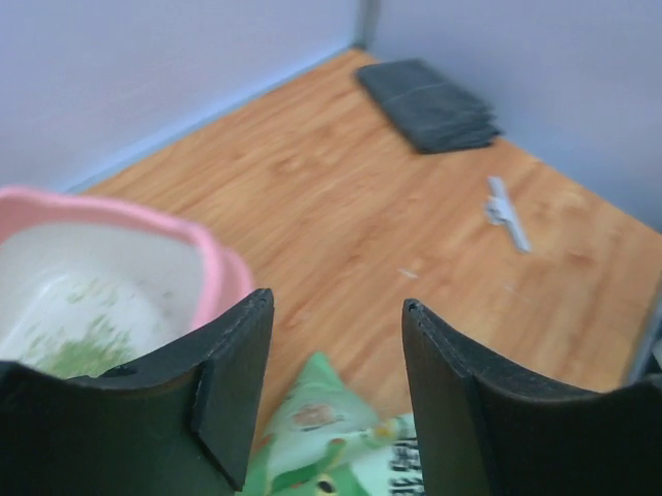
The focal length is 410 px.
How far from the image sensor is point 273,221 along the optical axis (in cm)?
57.5

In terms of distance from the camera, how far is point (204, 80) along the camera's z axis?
634 mm

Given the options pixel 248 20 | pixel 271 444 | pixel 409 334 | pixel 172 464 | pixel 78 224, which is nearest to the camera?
pixel 172 464

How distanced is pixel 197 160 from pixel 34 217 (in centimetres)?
25.8

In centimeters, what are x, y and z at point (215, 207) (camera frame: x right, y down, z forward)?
(-17.4, -6.3, 57.5)

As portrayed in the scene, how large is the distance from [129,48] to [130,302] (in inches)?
12.74

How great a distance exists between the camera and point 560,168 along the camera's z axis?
765mm

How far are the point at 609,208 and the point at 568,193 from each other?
74mm

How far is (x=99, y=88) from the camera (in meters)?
0.513

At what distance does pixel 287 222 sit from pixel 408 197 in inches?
7.76

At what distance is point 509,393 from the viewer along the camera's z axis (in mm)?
61

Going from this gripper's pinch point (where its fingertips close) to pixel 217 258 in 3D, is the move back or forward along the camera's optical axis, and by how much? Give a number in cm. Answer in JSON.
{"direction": "forward", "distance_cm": 21.0}

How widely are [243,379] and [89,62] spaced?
53.4 cm

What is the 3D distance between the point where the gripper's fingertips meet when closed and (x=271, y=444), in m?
0.248

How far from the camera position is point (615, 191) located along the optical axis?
28.49 inches

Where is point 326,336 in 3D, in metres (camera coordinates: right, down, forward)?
(-0.013, 0.103, 0.491)

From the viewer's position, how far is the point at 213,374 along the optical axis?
0.084 meters

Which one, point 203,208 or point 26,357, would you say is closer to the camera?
point 26,357

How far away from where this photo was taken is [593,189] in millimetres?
747

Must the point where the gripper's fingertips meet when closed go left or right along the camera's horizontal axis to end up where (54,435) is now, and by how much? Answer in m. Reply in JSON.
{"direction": "left", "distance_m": 0.029}

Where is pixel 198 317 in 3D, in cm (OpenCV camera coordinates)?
(-11.5, 5.5, 33.4)

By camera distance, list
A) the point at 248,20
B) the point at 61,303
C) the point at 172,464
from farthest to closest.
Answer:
the point at 248,20
the point at 61,303
the point at 172,464

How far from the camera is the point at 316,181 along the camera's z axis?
2.063 ft

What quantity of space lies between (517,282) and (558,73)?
1.242 feet

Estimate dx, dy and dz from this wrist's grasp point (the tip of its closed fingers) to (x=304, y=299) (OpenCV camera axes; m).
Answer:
(-0.041, 0.042, 0.366)

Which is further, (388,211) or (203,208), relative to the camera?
(388,211)

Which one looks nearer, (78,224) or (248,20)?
(78,224)
